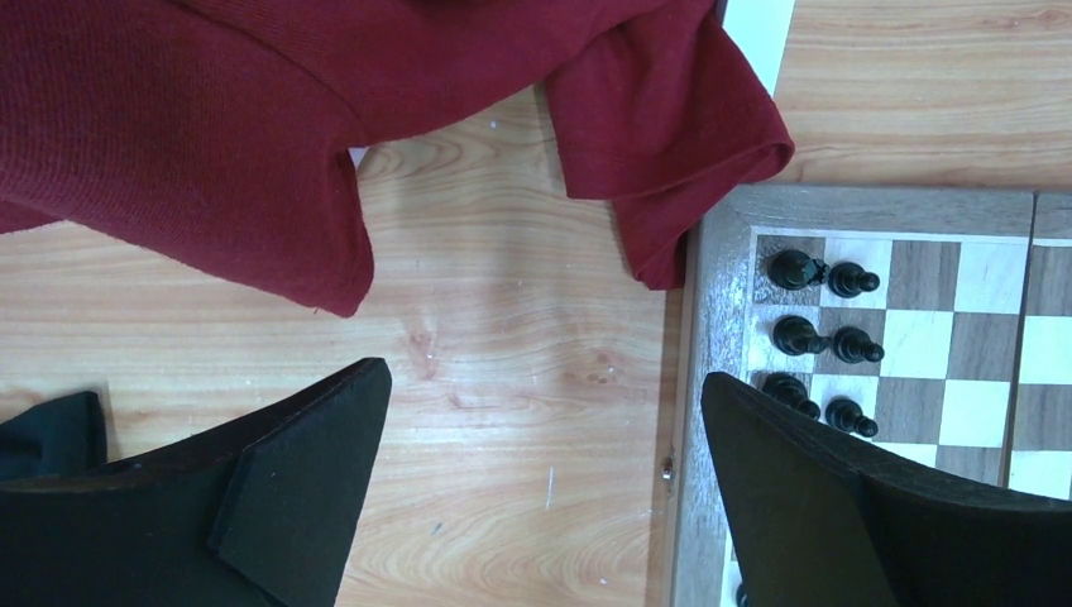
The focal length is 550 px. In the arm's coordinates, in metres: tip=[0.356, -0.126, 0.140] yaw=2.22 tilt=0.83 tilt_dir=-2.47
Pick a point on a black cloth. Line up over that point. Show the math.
Black cloth: pixel (53, 439)
Where the gripper would land: (553, 335)
Gap right in the image ≈ -0.251 m
Gap up in the image ≈ -0.056 m
Image right, in the arm's axes = (cos(yaw), sin(yaw)) = (cos(2.22), sin(2.22)) = (-0.605, 0.797)
Image up, in the arm's axes = (-sin(yaw), cos(yaw)) = (-0.797, -0.605)
Move = gap right * image right + gap up * image up = -0.251 * (-0.605, 0.797) + (-0.056) * (-0.797, -0.605) = (0.196, -0.166) m
Target = tip + move = (0.356, -0.126) + (0.196, -0.166) = (0.552, -0.292) m
Length of the move = sqrt(0.196^2 + (-0.166)^2) = 0.257 m
Lined up to begin with (within 0.02 m)? 0.257 >= 0.02, so no
